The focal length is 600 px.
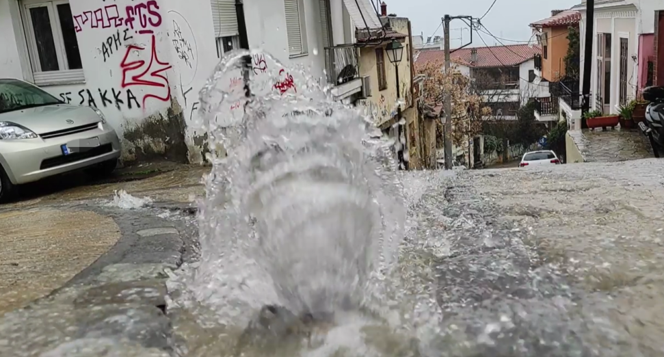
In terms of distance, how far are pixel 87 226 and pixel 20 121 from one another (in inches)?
118

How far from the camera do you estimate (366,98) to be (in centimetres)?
1616

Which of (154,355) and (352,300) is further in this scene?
(352,300)

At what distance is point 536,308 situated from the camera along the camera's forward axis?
283 centimetres

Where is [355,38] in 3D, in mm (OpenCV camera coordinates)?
(602, -3617, 15452)

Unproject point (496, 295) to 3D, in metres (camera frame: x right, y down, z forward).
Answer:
(0.84, 0.59, 3.02)

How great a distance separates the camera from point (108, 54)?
908 cm

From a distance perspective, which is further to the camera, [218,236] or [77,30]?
[77,30]

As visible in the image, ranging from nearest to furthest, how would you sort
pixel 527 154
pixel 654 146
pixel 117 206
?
pixel 117 206
pixel 654 146
pixel 527 154

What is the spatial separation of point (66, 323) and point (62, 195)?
5008mm

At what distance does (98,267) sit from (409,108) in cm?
1907

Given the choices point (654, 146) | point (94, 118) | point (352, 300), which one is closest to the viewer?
point (352, 300)

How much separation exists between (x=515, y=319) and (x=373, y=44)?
1313cm

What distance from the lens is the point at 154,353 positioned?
2.59 meters

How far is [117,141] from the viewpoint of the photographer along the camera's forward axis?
8200 mm

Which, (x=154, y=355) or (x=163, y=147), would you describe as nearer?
(x=154, y=355)

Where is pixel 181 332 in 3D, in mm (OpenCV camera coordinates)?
(-714, 732, 2835)

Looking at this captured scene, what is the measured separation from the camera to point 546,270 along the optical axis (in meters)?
3.31

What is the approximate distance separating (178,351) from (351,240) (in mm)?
1196

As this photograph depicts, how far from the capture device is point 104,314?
2985 millimetres

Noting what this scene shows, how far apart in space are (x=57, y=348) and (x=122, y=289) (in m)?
0.70

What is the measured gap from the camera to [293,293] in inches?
124

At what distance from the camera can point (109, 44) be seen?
29.6 ft
